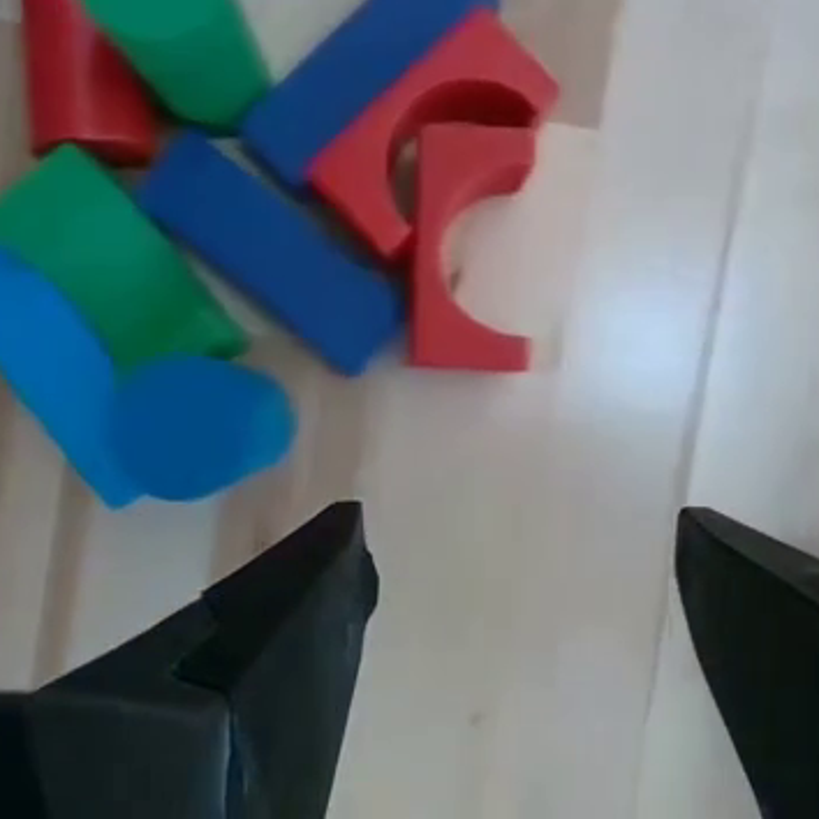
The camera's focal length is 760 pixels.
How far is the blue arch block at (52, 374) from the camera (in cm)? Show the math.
Actual size ≈ 2.5 cm
Edges: (22, 399), (96, 340)
Size in pixels = √((96 - 22)² + (399 - 340)²) = 95 px
Depth = focal length × actual size / size in pixels = 760 × 2.5 / 95 = 20.0 cm
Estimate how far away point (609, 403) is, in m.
0.218
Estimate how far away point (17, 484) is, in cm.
21.0
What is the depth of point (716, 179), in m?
0.217
